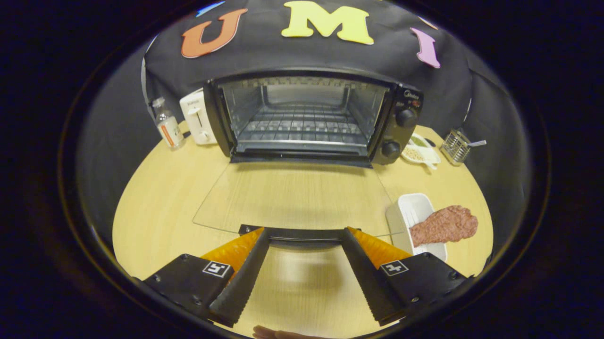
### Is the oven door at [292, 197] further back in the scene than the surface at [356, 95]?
nope

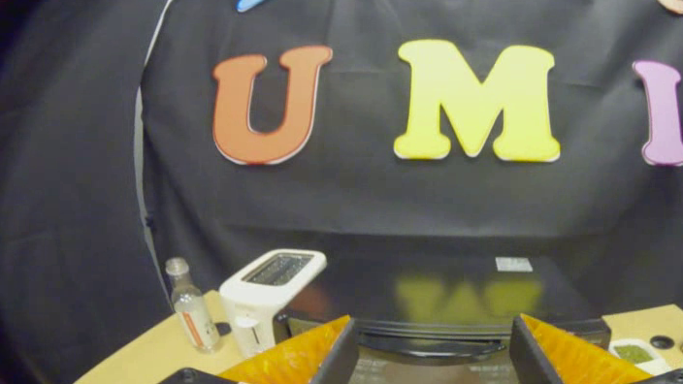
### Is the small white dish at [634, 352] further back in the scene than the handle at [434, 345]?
yep

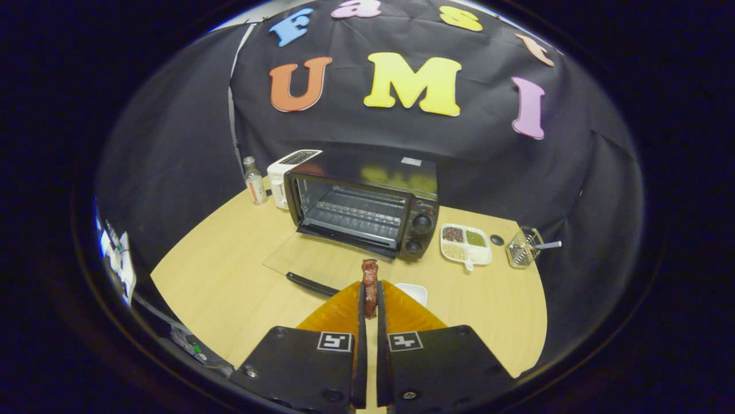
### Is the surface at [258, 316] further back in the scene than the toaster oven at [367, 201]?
nope

